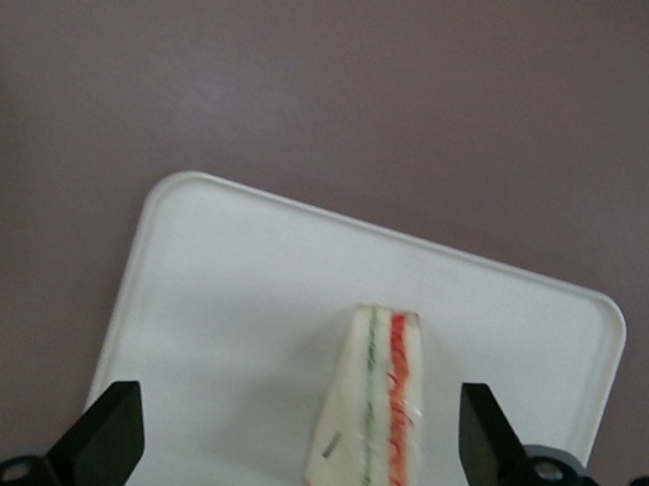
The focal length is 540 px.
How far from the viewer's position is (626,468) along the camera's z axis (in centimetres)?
43.9

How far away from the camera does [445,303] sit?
41.1cm

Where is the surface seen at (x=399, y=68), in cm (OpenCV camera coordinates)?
(5.6, -13.0, 39.3)

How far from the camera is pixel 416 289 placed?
0.408 meters

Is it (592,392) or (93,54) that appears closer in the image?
(93,54)

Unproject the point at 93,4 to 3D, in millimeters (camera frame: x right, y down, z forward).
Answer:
(-160, -166, 372)

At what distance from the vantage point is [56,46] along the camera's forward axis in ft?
1.222

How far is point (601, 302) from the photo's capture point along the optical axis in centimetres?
42.1

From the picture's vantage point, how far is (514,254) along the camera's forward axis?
1.358 ft

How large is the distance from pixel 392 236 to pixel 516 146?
119 millimetres

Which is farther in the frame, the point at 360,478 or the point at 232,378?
the point at 232,378

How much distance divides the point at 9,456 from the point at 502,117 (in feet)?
1.435

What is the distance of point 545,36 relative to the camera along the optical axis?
0.399 m

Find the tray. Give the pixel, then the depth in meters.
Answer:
(232,295), 0.396 meters

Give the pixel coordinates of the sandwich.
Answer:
[378, 420]

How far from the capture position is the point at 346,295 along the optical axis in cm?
40.4

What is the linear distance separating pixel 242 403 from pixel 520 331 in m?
0.219

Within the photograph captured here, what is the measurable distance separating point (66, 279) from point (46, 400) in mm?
88

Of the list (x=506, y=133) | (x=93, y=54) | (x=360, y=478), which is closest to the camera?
(x=360, y=478)
